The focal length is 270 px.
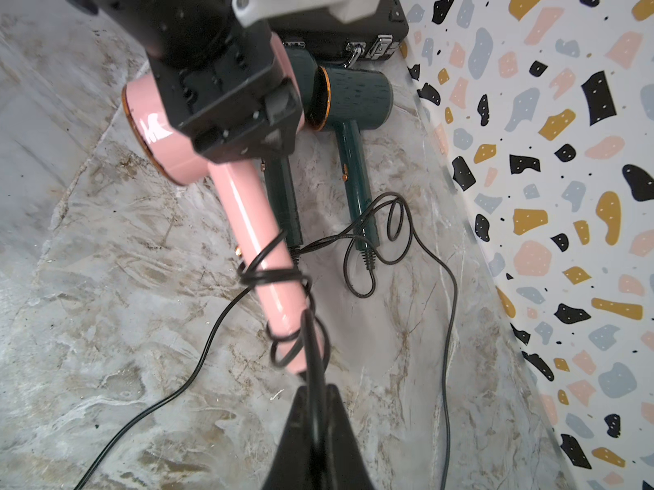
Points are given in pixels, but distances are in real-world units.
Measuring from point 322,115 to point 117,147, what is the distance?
0.777 ft

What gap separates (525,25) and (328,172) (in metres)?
0.32

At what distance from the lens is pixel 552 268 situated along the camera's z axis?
0.45 meters

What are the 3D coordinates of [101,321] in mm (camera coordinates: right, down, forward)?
(-219, 69, 259)

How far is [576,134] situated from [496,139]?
0.323 feet

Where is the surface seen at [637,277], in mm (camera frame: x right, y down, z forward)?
(400, 40, 370)

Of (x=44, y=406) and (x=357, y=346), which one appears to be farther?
(x=357, y=346)

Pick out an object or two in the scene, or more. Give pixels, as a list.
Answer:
- cord (269,276)

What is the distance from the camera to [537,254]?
45.7cm

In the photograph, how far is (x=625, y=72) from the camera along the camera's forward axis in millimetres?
322

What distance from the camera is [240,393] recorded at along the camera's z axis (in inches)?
11.79

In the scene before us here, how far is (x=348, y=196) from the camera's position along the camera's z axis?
380mm

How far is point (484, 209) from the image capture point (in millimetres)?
504

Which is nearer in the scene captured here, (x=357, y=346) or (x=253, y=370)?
(x=253, y=370)

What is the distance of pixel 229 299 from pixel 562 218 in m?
0.48

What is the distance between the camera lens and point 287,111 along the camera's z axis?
158 mm

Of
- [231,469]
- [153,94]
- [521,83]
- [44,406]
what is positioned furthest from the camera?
[521,83]

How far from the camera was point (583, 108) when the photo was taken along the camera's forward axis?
1.178ft
